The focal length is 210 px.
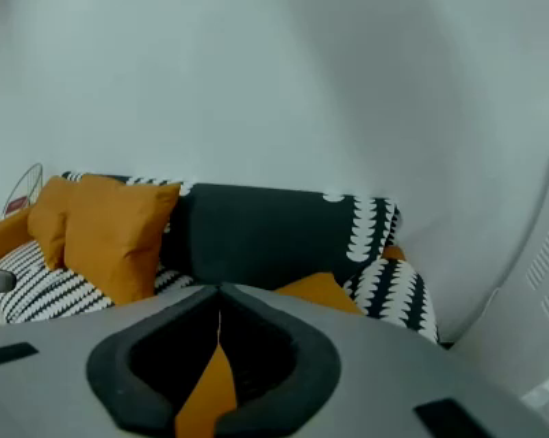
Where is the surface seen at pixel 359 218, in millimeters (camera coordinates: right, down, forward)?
(174, 2, 427)

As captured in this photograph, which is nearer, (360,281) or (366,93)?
(366,93)

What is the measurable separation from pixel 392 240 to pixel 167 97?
25.81 inches

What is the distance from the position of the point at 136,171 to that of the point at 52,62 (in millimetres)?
787

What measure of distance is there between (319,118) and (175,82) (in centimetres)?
36.8

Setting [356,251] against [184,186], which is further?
[184,186]

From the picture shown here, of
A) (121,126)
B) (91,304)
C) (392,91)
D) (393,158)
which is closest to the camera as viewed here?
(392,91)

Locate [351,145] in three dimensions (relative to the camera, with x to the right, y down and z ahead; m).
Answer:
(0.160, -0.142, 0.403)

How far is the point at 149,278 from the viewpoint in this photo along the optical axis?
44.6 centimetres

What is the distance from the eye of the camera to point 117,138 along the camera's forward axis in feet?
1.809

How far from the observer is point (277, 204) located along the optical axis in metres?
0.471

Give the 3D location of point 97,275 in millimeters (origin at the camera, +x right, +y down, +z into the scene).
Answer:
(-452, 175, 422)

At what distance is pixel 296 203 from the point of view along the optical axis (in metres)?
0.462

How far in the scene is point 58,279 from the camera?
0.481 metres

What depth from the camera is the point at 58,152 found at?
27.83 inches

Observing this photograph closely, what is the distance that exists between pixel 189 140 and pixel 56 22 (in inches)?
37.61

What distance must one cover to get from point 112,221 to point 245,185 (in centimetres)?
35.4

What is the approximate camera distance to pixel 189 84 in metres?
0.403

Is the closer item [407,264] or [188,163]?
[407,264]

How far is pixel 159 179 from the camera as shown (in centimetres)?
57.7

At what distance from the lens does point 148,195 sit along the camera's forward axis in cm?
42.5

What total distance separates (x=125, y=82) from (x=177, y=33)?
251mm

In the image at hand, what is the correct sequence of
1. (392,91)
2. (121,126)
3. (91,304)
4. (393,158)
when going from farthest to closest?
(121,126)
(91,304)
(393,158)
(392,91)
